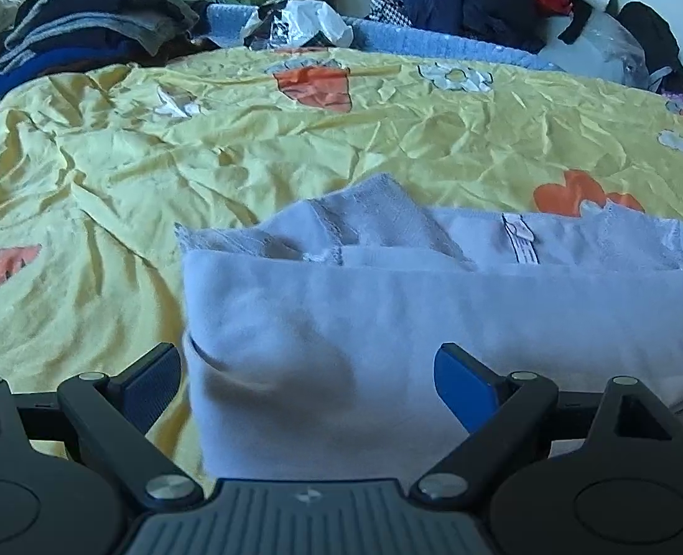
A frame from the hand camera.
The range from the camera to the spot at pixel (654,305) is 0.232m.
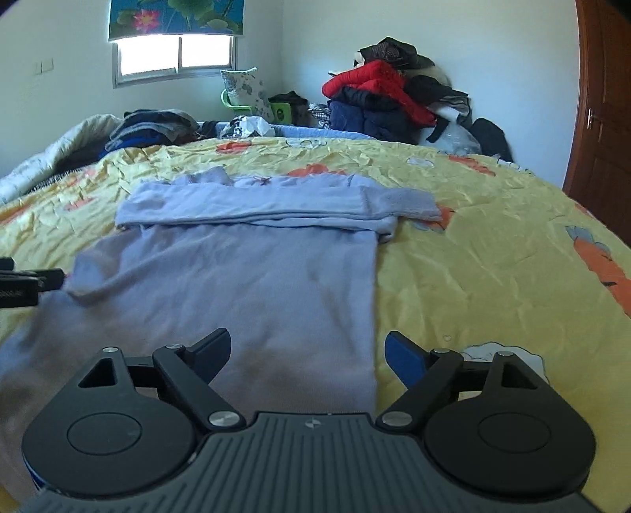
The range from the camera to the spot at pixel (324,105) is 1.641m.
